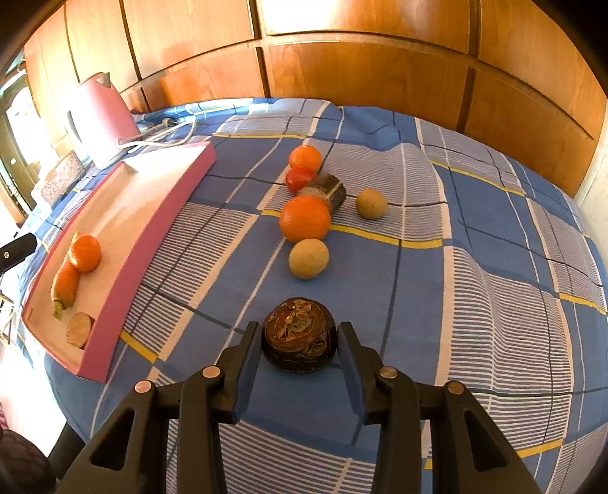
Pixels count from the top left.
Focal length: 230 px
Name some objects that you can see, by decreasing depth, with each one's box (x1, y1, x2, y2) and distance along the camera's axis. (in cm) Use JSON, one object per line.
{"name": "pink shallow box", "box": [22, 142, 215, 382], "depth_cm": 23.3}
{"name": "orange fruit", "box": [288, 145, 322, 173], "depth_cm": 22.4}
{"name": "red tomato", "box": [286, 166, 316, 194], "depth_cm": 21.2}
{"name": "small potato", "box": [356, 189, 388, 219], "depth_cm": 18.6}
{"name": "brown cylindrical object", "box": [297, 173, 347, 214], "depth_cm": 17.9}
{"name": "orange fruit", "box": [279, 195, 331, 244], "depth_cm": 16.6}
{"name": "small potato", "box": [289, 239, 329, 279], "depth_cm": 15.3}

